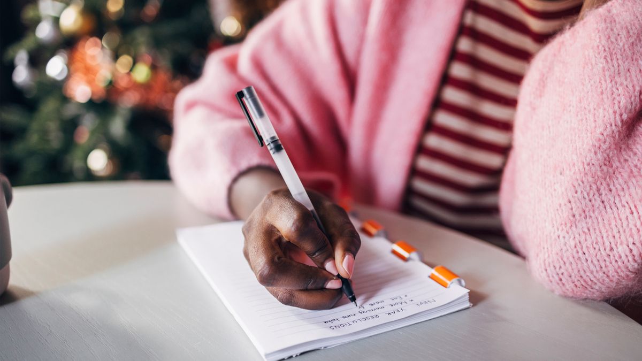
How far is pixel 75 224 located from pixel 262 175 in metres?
0.24

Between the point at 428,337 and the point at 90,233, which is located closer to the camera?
the point at 428,337

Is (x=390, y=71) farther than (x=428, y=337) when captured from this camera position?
Yes

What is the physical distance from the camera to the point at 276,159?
0.42m

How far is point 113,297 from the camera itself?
416 millimetres

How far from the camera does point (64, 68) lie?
1318 millimetres

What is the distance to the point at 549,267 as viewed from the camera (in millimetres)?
417

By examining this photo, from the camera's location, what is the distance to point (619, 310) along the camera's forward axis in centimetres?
41

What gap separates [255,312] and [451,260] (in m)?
0.22

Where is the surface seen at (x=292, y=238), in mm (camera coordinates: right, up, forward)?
(-23, -46, 378)

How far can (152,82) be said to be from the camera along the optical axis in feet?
4.63

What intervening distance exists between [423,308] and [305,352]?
0.11 meters

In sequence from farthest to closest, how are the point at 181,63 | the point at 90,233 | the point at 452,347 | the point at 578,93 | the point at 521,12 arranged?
the point at 181,63 > the point at 521,12 > the point at 90,233 > the point at 578,93 > the point at 452,347

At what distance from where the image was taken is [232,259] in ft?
1.54

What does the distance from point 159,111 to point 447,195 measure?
1.04m

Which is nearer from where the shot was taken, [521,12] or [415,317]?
[415,317]

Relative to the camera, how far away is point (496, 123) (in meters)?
0.70

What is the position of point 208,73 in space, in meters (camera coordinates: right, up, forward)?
(-0.17, 0.16, 0.72)

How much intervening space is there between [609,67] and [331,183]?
0.37 metres

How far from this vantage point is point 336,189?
2.23 ft

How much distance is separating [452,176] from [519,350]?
0.40m

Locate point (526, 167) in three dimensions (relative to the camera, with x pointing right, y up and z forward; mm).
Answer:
(204, 13, 470)

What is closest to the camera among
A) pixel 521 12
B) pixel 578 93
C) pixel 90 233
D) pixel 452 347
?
pixel 452 347
